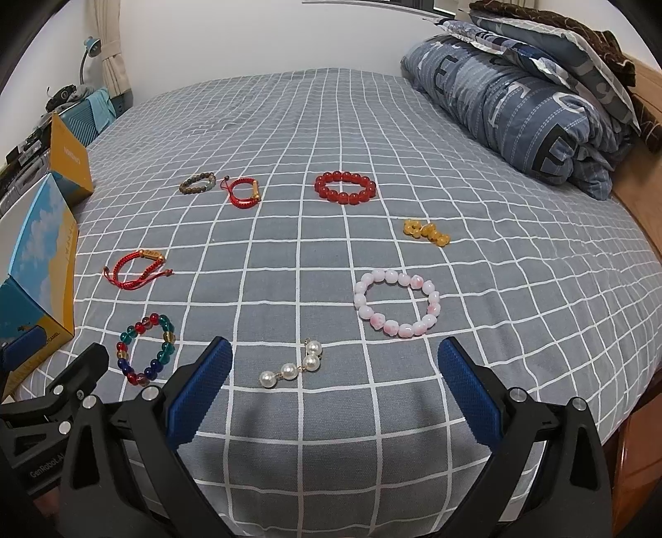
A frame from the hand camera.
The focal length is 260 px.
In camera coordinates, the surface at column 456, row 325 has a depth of 196 millimeters.
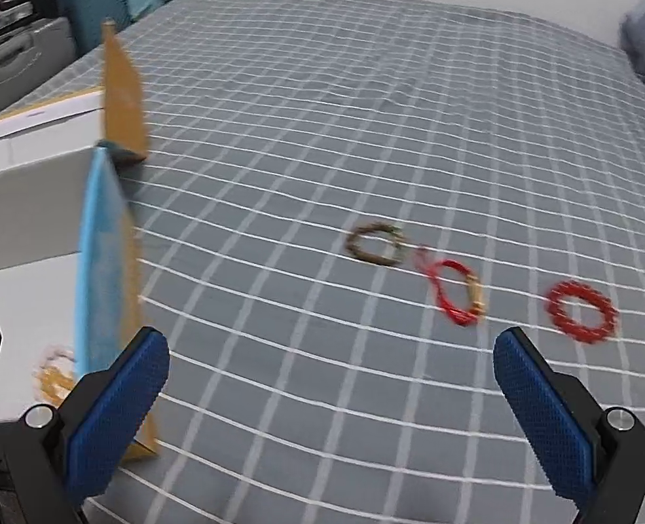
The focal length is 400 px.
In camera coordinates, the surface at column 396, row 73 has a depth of 719 millimeters.
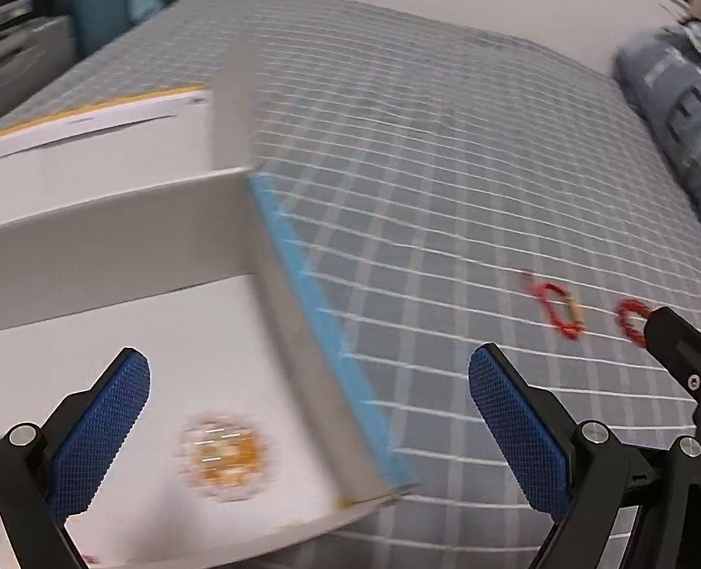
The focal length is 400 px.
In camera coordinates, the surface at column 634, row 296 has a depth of 430 millimeters.
